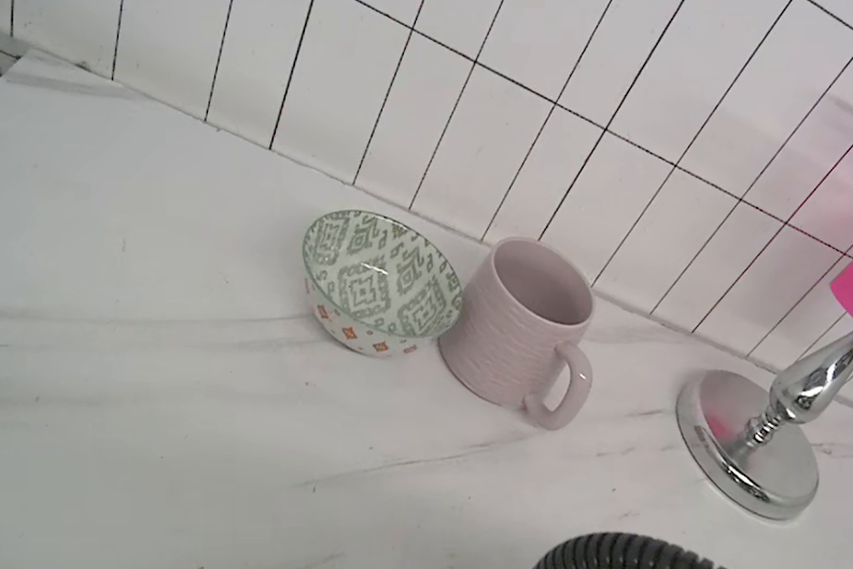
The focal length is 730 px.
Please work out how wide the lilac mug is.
Looks like 97 mm.
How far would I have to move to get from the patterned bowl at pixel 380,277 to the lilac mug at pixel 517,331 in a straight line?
110 mm or so.
